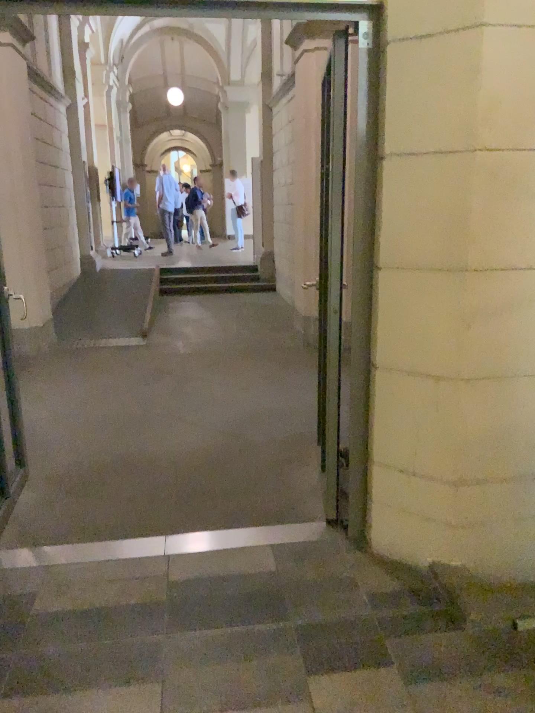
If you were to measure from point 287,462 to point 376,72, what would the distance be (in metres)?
2.15

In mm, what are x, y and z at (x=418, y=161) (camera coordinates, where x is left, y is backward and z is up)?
(-543, -2131, 670)

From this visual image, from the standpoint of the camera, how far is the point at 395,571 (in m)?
2.43

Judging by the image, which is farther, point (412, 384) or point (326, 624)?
point (412, 384)

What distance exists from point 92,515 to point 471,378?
190 cm

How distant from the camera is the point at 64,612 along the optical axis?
2.22 m

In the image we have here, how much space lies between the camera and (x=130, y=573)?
2443 mm

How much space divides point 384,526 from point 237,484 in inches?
37.6

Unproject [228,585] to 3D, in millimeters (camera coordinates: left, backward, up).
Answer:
(151, -2365, -939)

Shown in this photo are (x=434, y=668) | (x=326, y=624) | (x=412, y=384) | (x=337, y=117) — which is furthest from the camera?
(x=337, y=117)

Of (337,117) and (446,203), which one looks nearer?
(446,203)

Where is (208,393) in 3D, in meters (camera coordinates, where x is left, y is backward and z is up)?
(0.46, -4.77, -0.35)

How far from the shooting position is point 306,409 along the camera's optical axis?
4.42 metres

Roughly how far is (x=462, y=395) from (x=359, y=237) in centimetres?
75

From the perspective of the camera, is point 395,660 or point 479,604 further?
point 479,604

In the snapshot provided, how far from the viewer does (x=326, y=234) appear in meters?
3.21

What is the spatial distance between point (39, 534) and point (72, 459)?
0.83 metres

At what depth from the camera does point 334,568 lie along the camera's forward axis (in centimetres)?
247

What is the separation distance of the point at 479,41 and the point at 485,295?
0.84 m

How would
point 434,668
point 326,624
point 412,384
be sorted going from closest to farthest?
1. point 434,668
2. point 326,624
3. point 412,384

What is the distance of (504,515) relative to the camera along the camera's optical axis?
237cm

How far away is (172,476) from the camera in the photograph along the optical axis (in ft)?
11.0

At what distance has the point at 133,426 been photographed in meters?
4.09
